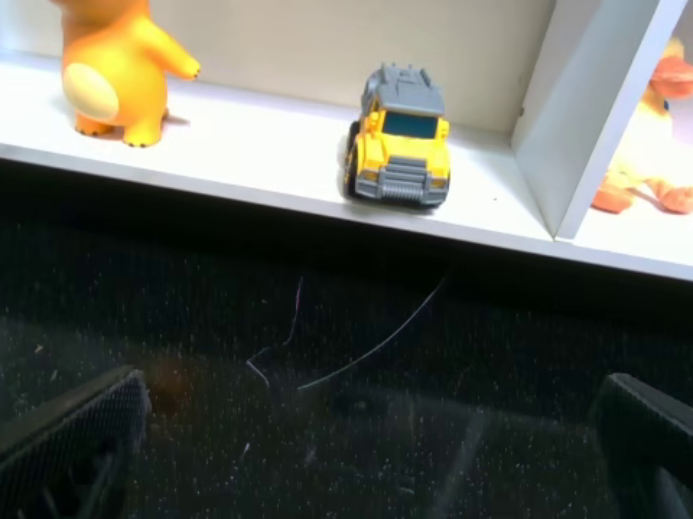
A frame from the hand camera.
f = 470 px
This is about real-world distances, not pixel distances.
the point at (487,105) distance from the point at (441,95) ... 0.177 m
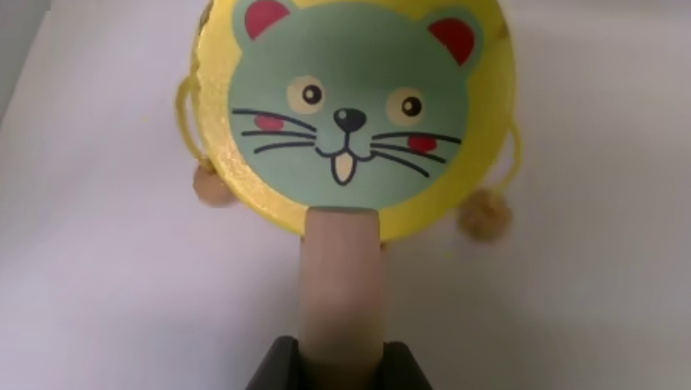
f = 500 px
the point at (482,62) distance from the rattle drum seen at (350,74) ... 0.025 m
